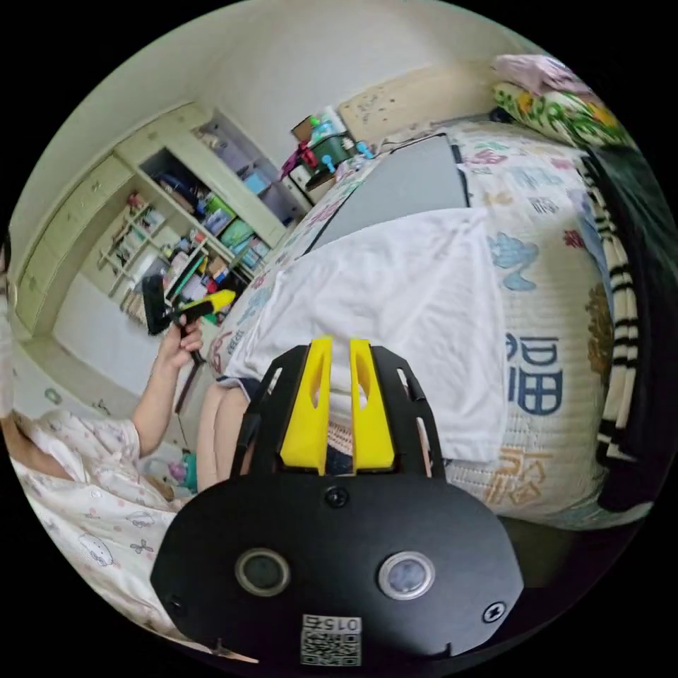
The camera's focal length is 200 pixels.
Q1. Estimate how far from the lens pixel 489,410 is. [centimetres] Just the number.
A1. 18

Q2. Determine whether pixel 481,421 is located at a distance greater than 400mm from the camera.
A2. no

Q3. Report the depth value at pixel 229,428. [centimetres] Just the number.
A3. 33

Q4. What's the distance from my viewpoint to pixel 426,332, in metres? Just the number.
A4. 0.27

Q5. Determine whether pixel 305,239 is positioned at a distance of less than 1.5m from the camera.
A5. yes

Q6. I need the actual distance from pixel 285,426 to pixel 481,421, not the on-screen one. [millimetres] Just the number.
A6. 226

